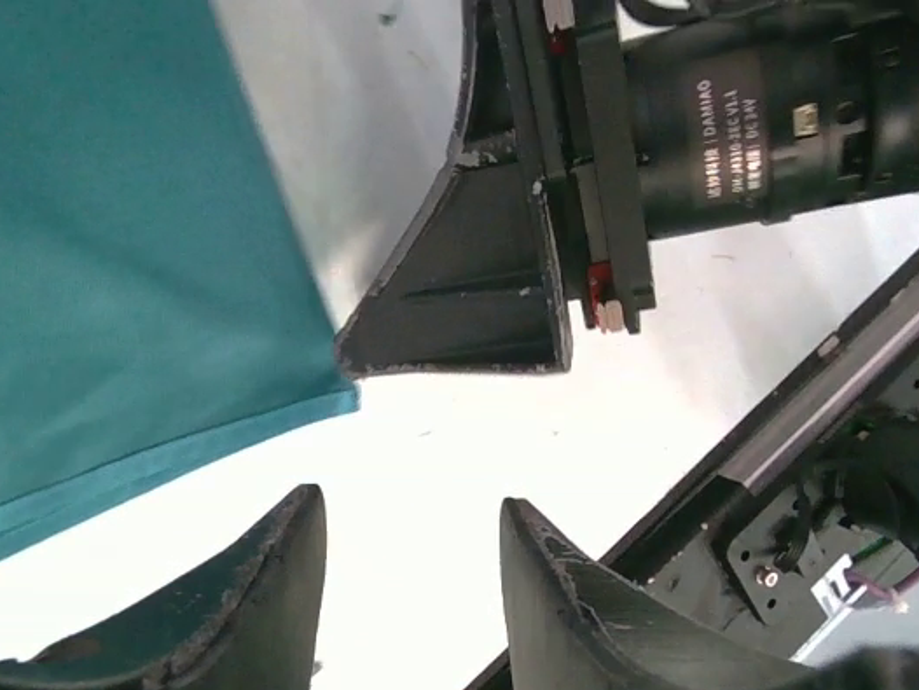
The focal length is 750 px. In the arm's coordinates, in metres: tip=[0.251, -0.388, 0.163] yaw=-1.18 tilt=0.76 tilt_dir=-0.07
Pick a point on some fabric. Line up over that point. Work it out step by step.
Fabric: at (0, 322)
Going straight down, the gripper lands at: (260, 391)
Gap right in the picture ~ -0.084 m
Gap up in the picture ~ 0.029 m
Picture right, in the arm's axes = (cos(yaw), sin(yaw)) = (cos(-1.18), sin(-1.18)) = (0.381, -0.925)
Picture up, in the arm's axes = (-sin(yaw), cos(yaw)) = (0.925, 0.381)
Move = gap right * picture right + gap up * picture up = -0.084 * (0.381, -0.925) + 0.029 * (0.925, 0.381) = (-0.005, 0.089) m
New position = tip + move = (0.251, -0.388) + (-0.005, 0.089) = (0.246, -0.299) m
Length of the move = sqrt((-0.005)**2 + 0.089**2) = 0.089 m
Lined up already (within 0.02 m)? 0.089 >= 0.02, so no
